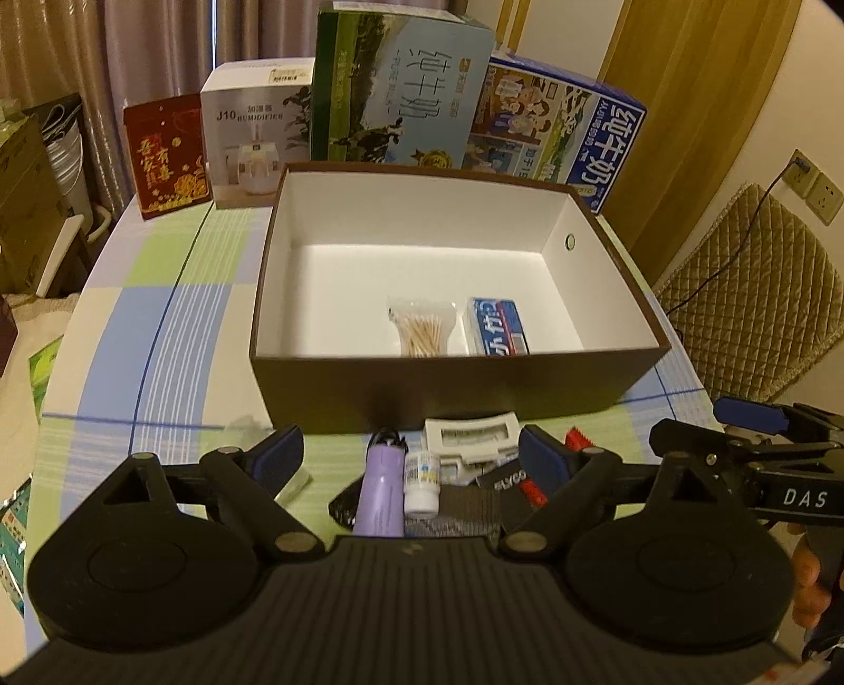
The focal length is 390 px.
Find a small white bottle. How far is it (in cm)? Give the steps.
Pixel: (421, 482)
Endpoints: (404, 484), (440, 484)
Size in pixels = 440 − 404 = 36 px
Real size ≈ 2.5 cm
Depth = focal length × real size / size in pixels = 390 × 2.5 / 36 = 27.1 cm
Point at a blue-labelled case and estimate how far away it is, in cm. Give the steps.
Pixel: (497, 333)
Endpoints: (466, 326), (522, 326)
Size in pixels = 522 − 466 = 56 px
Real size ≈ 5.9 cm
Depth = focal length × real size / size in pixels = 390 × 5.9 / 56 = 41.1 cm
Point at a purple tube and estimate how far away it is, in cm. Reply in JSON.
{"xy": [379, 490], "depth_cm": 26.8}
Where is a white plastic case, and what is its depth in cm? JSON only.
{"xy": [471, 436], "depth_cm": 32.8}
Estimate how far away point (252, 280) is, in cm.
41.7
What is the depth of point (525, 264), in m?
0.505
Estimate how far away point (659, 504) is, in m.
0.064
